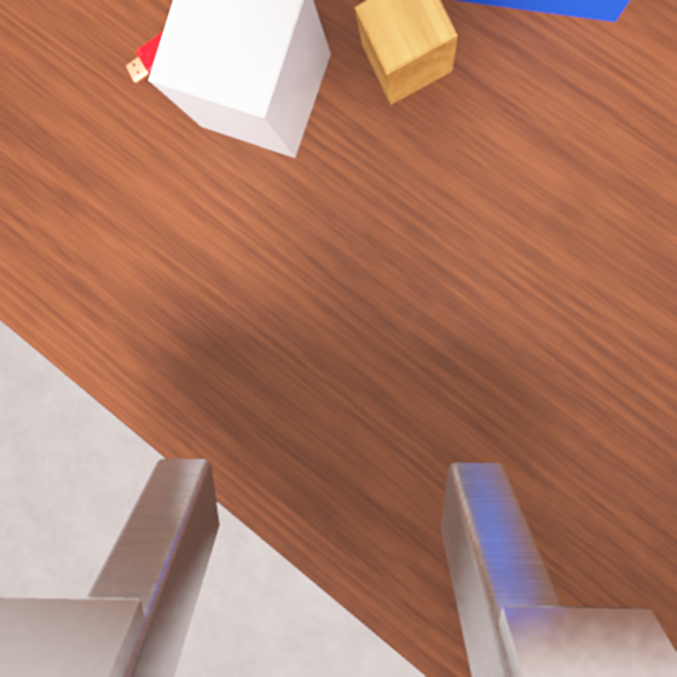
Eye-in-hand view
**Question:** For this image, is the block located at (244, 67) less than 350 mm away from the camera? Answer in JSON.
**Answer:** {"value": true}

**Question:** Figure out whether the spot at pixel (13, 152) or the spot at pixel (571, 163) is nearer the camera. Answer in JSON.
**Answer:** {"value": "spot at pixel (571, 163)"}

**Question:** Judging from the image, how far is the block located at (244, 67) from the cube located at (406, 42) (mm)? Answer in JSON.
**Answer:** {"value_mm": 54}

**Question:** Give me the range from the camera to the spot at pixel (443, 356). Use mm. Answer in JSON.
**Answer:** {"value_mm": 192}

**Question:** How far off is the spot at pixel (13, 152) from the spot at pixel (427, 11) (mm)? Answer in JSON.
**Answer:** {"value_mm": 181}

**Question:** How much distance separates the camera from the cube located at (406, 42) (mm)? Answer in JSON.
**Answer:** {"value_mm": 164}

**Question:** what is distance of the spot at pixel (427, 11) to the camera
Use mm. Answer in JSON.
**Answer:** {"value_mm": 163}

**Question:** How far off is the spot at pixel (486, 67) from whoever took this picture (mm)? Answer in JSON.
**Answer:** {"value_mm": 185}

